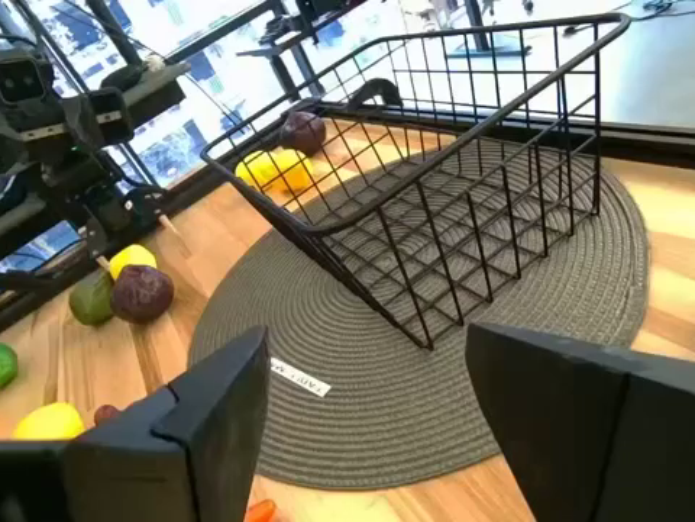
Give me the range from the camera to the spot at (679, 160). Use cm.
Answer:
34.9 centimetres
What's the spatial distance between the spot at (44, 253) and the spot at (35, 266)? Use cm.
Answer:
6.1 centimetres
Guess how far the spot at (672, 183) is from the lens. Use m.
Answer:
0.336 metres
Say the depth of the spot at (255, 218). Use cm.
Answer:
58.5 centimetres
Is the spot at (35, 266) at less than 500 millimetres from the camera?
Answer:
No
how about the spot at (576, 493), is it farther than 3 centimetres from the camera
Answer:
Yes
